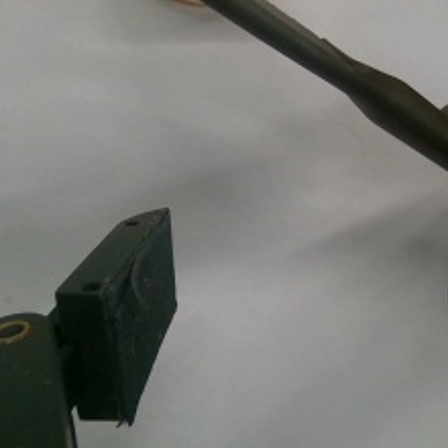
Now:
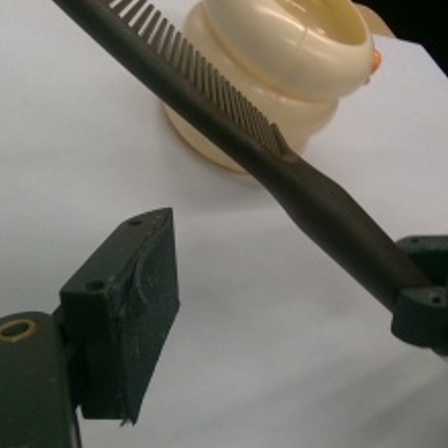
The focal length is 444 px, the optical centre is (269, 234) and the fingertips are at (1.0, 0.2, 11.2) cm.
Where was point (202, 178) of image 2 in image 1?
[157, 15]
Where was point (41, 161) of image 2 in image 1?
out of view
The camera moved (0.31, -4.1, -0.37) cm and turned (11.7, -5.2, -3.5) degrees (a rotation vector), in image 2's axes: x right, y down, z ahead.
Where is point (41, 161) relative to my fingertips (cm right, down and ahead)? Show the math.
In image 1: out of view, so can't triangulate
Depth by eye ≈ 21.5 cm
Right of the camera = (x - centre x) × depth / focal length = (41 - 269) × 21.5 / 444 = -11.0 cm
Down from the camera = (y - centre y) × depth / focal length = (161 - 234) × 21.5 / 444 = -3.5 cm
Offset = (right, down, depth) - fingertips = (-11.0, -3.5, 21.5) - (1.0, 0.2, 11.2) = (-12.0, -3.7, 10.3) cm
Between the fingers? no
